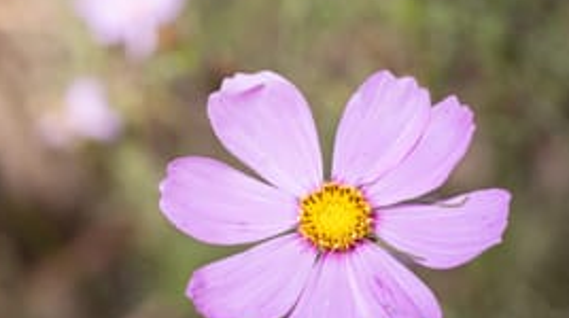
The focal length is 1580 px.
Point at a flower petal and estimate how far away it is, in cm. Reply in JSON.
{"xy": [223, 202], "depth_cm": 32.3}
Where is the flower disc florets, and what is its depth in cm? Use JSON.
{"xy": [336, 217], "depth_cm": 32.4}
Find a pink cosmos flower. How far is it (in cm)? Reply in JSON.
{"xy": [330, 217], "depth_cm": 32.5}
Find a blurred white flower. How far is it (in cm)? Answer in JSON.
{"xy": [134, 1], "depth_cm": 54.6}
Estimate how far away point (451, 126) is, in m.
0.310
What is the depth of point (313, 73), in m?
0.545
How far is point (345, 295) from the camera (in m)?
0.312
